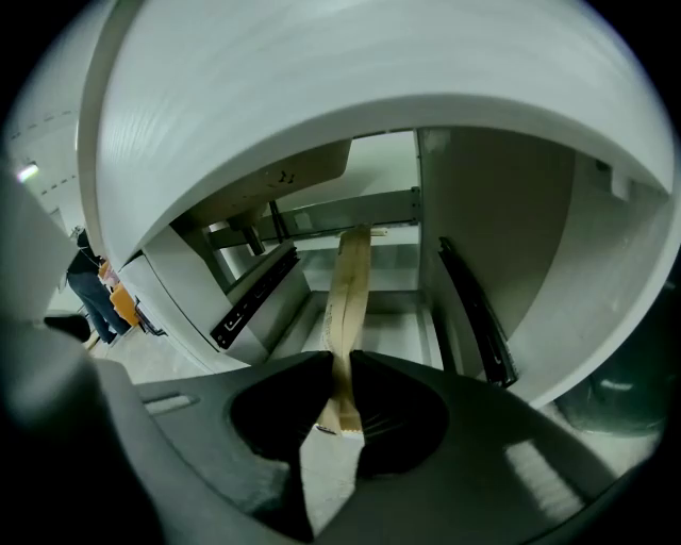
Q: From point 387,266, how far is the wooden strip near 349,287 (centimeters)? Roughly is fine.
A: ~45 cm
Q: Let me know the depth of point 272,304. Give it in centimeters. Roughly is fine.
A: ~26 cm
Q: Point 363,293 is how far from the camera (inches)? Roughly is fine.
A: ~5 in
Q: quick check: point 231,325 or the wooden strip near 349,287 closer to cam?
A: the wooden strip near 349,287
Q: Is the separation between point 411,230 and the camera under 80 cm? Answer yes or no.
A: yes
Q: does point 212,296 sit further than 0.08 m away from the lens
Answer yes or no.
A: yes
